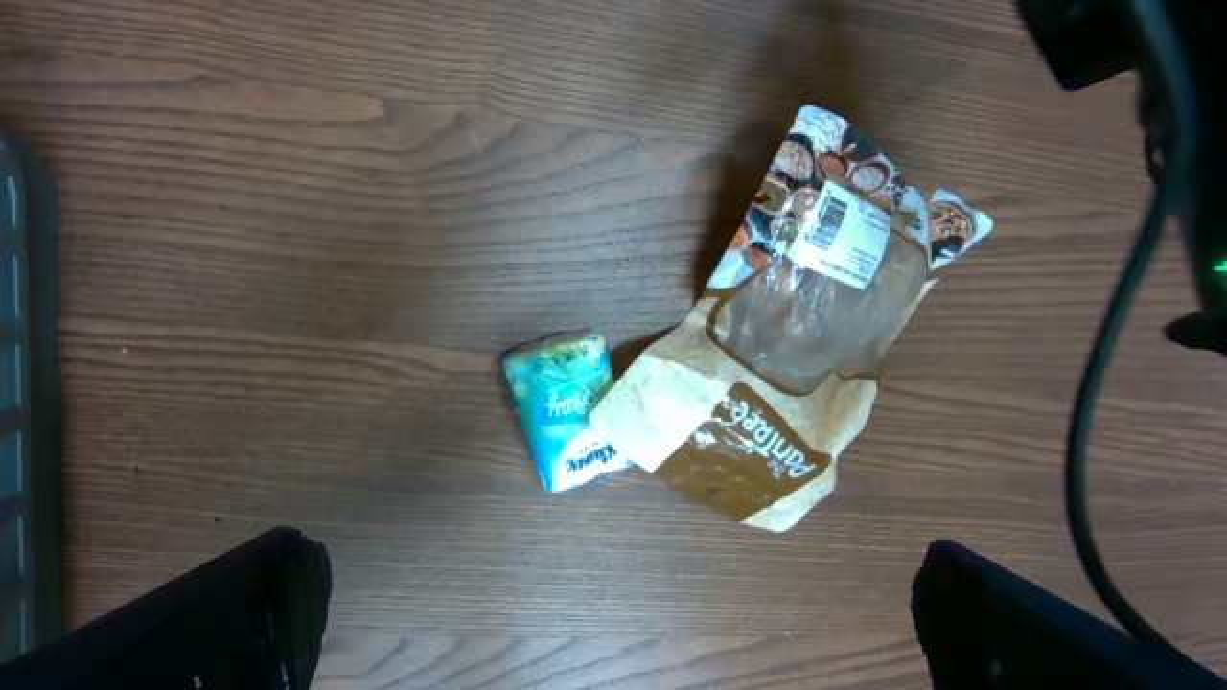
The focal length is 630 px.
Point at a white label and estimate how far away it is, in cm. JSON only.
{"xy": [836, 248], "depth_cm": 29.5}
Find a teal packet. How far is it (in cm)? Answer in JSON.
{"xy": [560, 374], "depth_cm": 31.0}
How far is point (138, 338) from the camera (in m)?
0.302
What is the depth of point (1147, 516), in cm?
42.1
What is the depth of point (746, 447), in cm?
30.8
